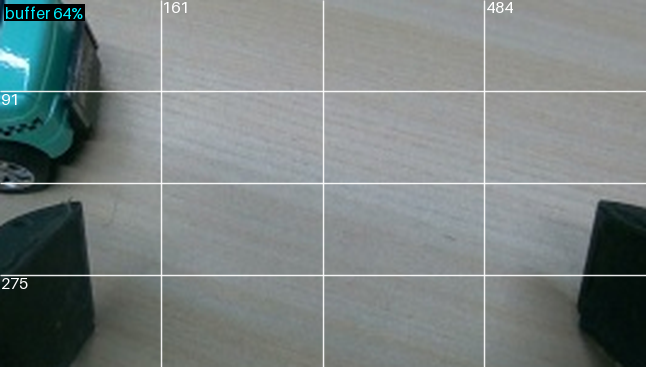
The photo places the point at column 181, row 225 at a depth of 10.5cm.
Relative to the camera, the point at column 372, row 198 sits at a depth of 11.0cm.
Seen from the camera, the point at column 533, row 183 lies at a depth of 11.3cm.
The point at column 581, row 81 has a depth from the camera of 12.7cm.
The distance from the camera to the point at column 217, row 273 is 10.0cm.
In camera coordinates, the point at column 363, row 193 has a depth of 11.0cm.
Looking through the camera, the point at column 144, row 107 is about 11.8cm away.
